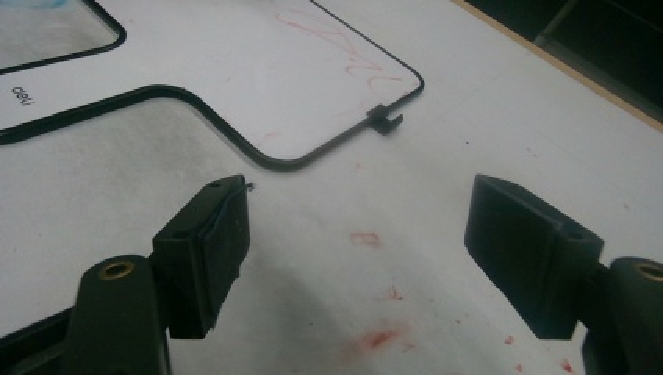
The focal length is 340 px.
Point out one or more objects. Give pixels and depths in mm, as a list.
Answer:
- small black clip (385, 117): 214 mm

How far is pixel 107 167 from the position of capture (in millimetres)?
144

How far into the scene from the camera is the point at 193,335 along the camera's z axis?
6.9 centimetres

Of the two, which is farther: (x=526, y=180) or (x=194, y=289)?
(x=526, y=180)

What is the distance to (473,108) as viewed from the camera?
26.3cm

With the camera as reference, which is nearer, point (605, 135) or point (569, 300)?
point (569, 300)

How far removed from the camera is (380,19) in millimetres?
317

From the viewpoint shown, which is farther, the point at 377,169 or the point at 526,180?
the point at 526,180

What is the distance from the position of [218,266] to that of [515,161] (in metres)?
0.222

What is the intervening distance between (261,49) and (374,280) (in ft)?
0.548

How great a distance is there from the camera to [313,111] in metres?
0.200

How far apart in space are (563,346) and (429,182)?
3.91 inches

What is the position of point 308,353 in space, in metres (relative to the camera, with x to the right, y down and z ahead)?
(-0.008, 0.060, 0.121)

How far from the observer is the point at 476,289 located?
0.158m

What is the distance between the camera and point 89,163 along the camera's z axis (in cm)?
14.3

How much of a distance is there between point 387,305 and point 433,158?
105mm

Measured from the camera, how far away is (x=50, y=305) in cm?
10.9

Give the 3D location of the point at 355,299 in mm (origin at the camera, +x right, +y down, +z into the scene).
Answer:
(10, 46, 139)
